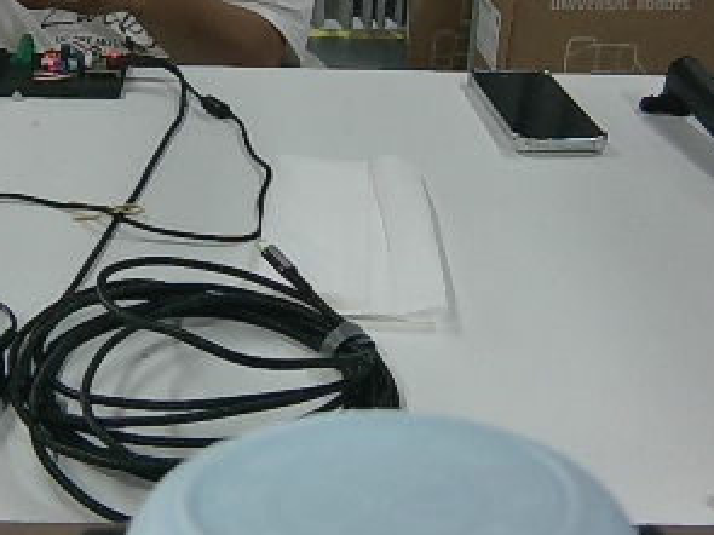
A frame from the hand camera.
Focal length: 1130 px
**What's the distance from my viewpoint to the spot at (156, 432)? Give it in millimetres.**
Approx. 580 mm.

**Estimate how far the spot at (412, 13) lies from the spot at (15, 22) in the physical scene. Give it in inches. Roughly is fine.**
Approx. 76 in.

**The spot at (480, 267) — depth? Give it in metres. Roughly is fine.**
Approx. 0.76 m.

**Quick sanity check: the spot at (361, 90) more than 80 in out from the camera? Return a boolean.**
False

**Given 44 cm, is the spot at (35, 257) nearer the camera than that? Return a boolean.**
False

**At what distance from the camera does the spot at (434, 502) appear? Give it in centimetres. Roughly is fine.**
Approx. 13 cm.

